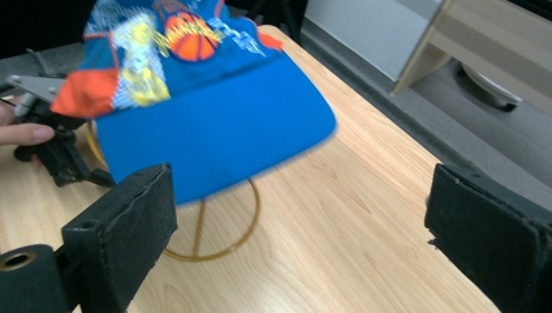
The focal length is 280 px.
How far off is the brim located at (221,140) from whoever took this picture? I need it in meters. 0.165 meters
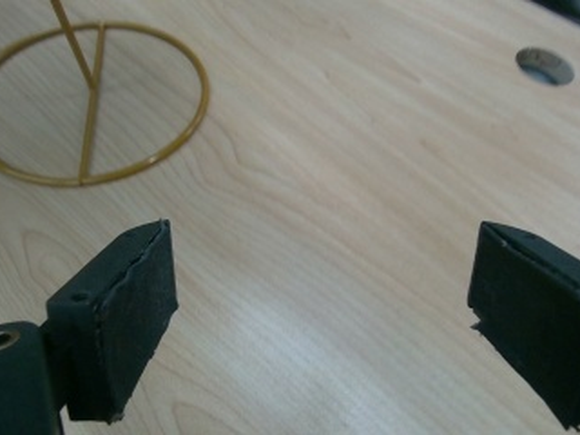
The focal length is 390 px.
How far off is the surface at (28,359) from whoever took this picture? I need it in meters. 0.056 meters
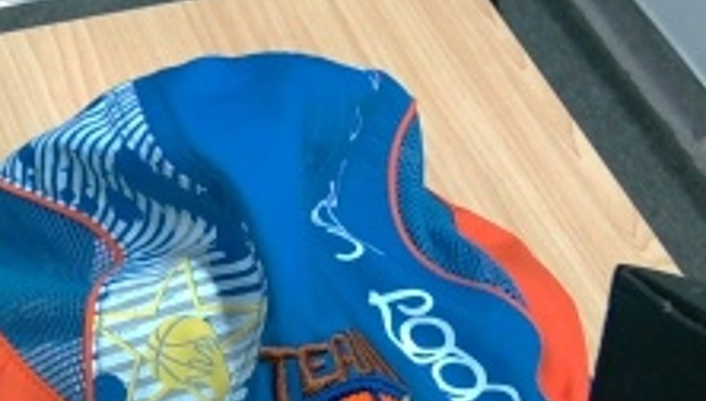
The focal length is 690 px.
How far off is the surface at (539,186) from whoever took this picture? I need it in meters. 0.533 meters
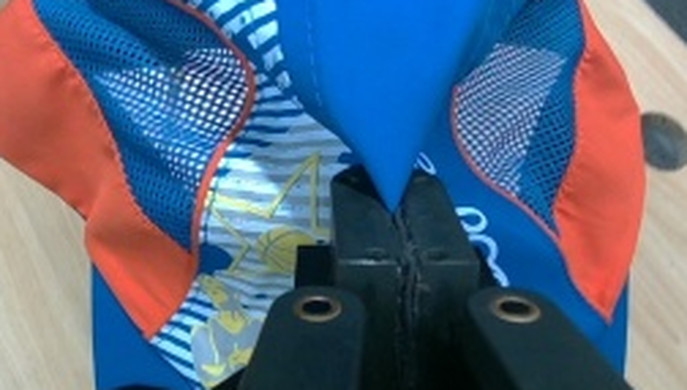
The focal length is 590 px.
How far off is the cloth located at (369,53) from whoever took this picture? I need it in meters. 0.114 meters
